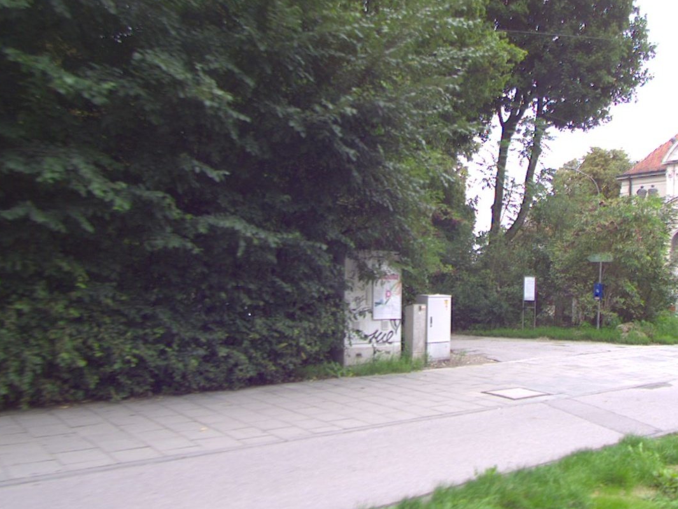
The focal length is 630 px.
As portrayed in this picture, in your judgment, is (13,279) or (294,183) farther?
(294,183)

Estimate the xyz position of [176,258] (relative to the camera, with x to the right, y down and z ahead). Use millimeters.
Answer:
(-1923, 51, 7665)

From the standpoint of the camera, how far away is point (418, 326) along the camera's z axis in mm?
11013

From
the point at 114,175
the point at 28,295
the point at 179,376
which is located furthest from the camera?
the point at 179,376

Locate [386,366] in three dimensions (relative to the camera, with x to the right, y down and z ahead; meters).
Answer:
(0.77, 1.72, 10.00)

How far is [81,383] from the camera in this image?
23.1ft

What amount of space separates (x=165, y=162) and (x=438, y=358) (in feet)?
20.6

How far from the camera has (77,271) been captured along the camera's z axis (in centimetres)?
655

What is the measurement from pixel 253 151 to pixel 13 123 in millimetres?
2537

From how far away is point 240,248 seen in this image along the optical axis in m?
7.87

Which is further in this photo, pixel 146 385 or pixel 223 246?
pixel 223 246

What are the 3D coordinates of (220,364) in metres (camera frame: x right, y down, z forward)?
(-1.47, 1.33, 7.94)

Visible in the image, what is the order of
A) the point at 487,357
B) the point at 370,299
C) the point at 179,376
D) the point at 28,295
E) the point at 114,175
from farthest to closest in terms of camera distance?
the point at 487,357
the point at 370,299
the point at 179,376
the point at 114,175
the point at 28,295

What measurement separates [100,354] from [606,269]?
14479mm

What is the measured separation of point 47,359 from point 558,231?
55.3 feet

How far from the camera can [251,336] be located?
8117mm

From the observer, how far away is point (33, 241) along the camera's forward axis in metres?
6.70

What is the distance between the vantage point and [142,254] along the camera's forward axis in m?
7.58

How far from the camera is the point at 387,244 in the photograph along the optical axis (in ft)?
33.6

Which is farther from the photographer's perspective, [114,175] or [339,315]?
[339,315]

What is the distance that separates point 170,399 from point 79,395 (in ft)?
3.25

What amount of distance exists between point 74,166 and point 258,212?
2489mm

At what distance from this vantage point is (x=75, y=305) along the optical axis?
6861mm
